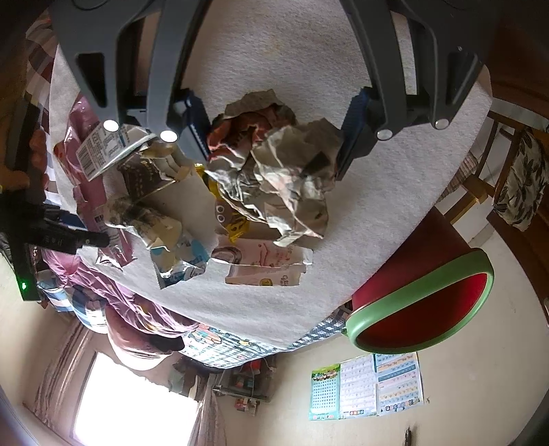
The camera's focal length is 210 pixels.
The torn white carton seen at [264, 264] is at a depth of 0.204 m.
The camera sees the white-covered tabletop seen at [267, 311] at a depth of 0.314 m.
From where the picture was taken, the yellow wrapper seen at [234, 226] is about 0.176 m away.
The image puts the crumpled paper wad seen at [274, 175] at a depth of 0.085 m.
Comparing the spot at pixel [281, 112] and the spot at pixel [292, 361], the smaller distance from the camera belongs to the spot at pixel [281, 112].
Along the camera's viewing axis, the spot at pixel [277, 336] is 0.366 m out.
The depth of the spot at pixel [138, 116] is 0.062 m.
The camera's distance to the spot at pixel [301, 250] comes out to 0.192 m.
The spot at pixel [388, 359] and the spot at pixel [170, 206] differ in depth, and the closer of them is the spot at pixel [170, 206].
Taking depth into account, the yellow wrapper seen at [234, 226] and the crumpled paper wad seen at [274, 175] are 0.098 m apart.
